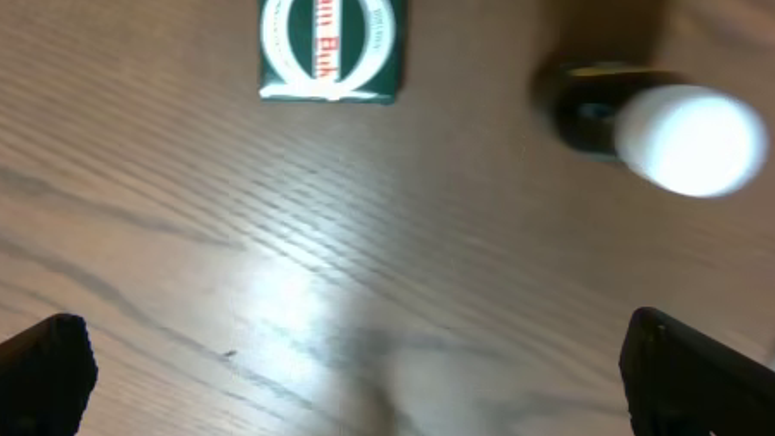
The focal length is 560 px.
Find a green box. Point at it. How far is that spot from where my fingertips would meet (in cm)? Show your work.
Where the fingertips would meet: at (338, 340), depth ≈ 9.5 cm
Green box: at (333, 2), depth ≈ 23.9 cm
Ahead = object depth − fingertip depth = 23.9 − 9.5 = 14.4 cm
Right of the fingertips ≈ -0.4 cm
Down from the fingertips ≈ -9.4 cm
Distance = √(ahead² + right² + down²) = √(14.4² + (-0.4)² + (-9.4)²) = 17.2 cm
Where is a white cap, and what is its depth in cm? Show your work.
Location: (689, 131)
Edge pixels: (674, 189), (707, 88)
Size in the image = √((707 − 674)² + (189 − 88)²) = 106 px
Physical size ≈ 2.9 cm
Distance from the camera = focal length × physical size ÷ size in the image = 560 × 2.9 ÷ 106 = 15.3 cm
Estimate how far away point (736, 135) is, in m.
0.151
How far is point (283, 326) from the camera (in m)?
0.300
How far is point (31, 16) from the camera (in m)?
0.281
